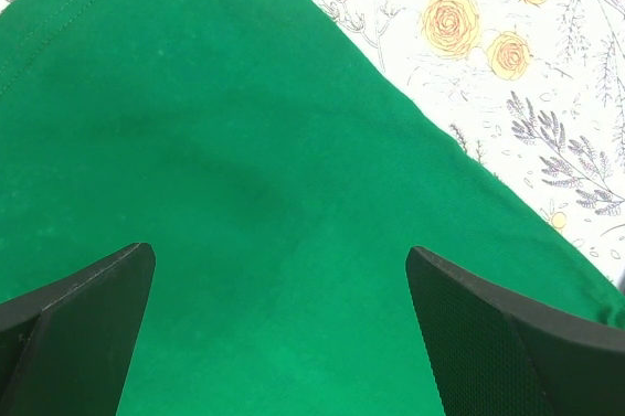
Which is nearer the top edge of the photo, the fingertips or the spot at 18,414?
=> the fingertips
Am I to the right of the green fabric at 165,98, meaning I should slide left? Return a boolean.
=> true
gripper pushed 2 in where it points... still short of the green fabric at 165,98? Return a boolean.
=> true
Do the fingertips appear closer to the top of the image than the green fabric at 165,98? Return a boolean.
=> false
